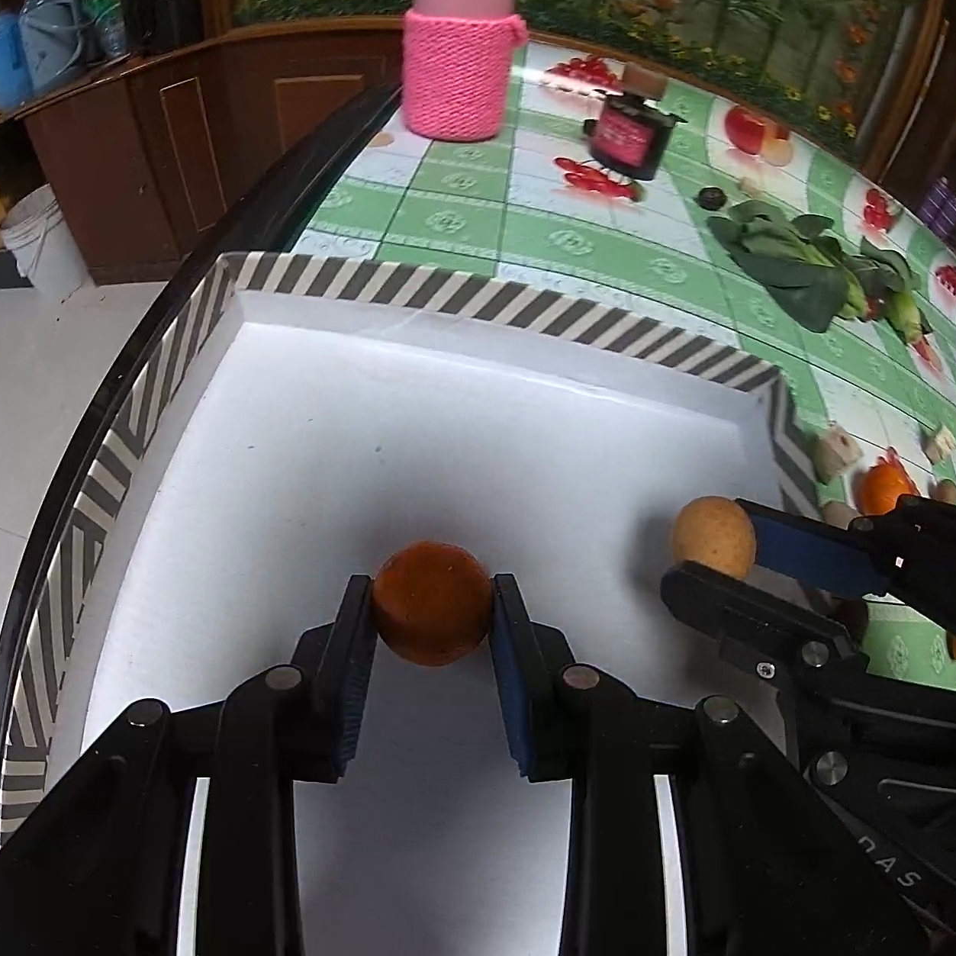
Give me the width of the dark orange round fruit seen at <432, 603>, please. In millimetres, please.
Best guess: 29 millimetres.
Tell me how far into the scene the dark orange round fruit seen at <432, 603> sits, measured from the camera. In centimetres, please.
I'd estimate 10 centimetres.
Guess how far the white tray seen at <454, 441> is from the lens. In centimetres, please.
About 16 centimetres.
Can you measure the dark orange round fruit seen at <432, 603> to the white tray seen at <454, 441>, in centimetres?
I'd say 7 centimetres.
